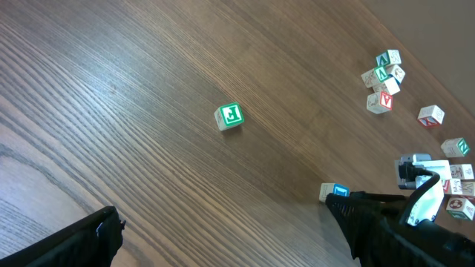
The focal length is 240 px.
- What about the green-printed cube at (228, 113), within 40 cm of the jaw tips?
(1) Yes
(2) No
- (1)
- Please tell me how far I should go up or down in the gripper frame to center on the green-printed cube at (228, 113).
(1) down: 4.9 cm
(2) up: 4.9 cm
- (1)
